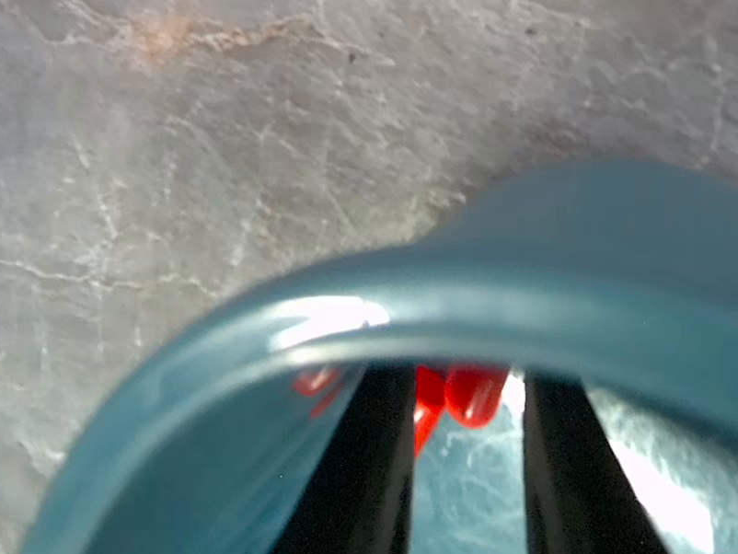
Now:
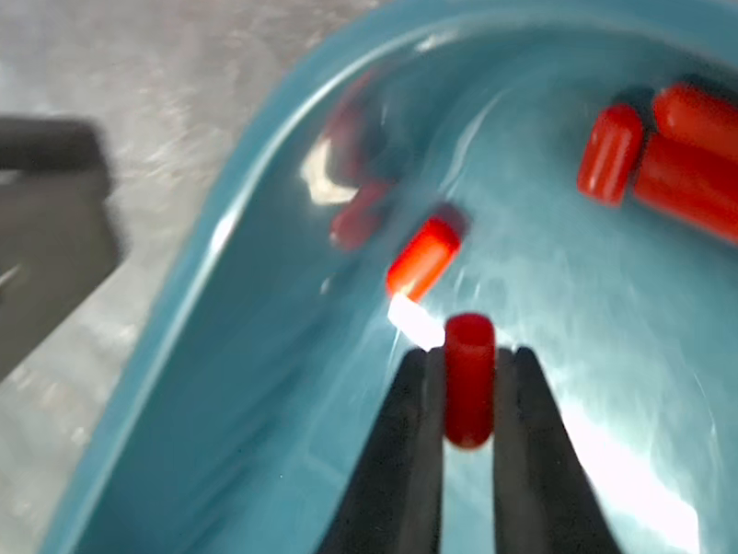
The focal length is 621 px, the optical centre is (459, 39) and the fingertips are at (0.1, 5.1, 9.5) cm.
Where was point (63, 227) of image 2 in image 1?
out of view
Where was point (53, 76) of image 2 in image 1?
out of view
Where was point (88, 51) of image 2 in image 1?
[5, 129]
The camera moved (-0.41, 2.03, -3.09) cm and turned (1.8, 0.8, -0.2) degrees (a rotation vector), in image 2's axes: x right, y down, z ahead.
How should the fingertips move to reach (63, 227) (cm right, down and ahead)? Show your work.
Match in image 1: out of view, so can't triangulate
Estimated depth ≈ 9.4 cm
Right of the camera ≈ -6.1 cm
Down from the camera ≈ 2.7 cm
Offset = (right, down, depth) - fingertips = (-6.1, 2.7, 9.4) - (0.1, 5.1, 9.5) = (-6.2, -2.4, -0.1) cm
Would closing now pinch that exact spot? no
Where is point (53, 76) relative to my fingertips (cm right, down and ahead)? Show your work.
Match in image 1: out of view, so can't triangulate
Estimated depth ≈ 17.6 cm
Right of the camera = (x - centre x) · depth / focal length = (53 - 459) · 17.6 / 621 = -11.5 cm
Down from the camera = (y - centre y) · depth / focal length = (76 - 39) · 17.6 / 621 = 1.0 cm
Offset = (right, down, depth) - fingertips = (-11.5, 1.0, 17.6) - (0.1, 5.1, 9.5) = (-11.6, -4.1, 8.1) cm
Would closing now pinch that exact spot? no
